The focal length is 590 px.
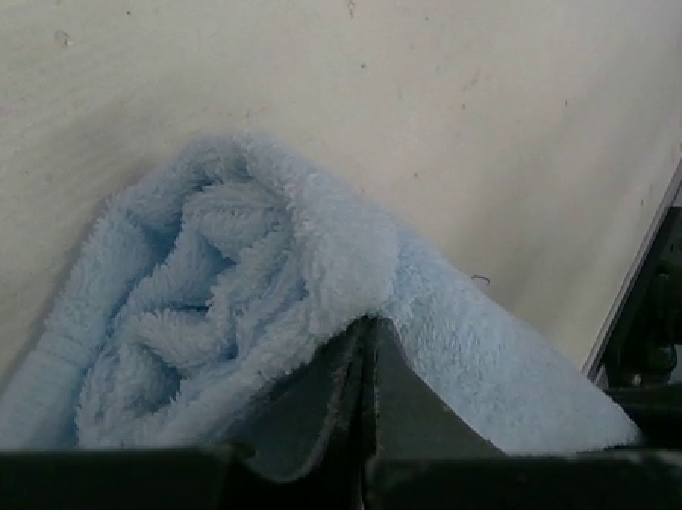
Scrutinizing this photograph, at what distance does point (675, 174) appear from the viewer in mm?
520

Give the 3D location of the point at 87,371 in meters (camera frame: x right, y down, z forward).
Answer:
(-0.055, 0.025, 0.136)

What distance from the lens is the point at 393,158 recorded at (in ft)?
0.717

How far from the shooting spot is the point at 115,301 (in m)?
0.139

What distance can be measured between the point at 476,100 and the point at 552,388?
5.69 inches

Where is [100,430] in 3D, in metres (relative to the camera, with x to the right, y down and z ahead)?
(-0.050, 0.037, 0.132)

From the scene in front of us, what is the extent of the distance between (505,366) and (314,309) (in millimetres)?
63

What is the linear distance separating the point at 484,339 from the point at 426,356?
0.056 ft

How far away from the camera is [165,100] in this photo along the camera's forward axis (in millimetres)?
152

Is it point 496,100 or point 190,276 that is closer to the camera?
point 190,276

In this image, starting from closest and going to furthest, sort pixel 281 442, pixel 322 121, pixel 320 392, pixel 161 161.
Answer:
pixel 281 442 → pixel 320 392 → pixel 161 161 → pixel 322 121

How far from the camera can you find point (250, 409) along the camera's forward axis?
116 mm

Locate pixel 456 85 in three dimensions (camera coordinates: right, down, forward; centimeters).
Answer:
(4.9, -7.2, 24.5)

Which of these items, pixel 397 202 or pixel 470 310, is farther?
pixel 397 202

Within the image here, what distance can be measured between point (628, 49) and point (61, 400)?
0.423 metres

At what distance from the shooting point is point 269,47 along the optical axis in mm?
173

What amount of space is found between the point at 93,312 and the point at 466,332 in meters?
0.088

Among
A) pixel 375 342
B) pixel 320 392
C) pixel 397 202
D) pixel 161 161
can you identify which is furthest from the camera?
pixel 397 202

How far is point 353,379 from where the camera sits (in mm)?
103

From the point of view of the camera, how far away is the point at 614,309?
409 mm

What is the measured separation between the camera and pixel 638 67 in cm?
42.5

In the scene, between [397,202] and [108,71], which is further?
[397,202]
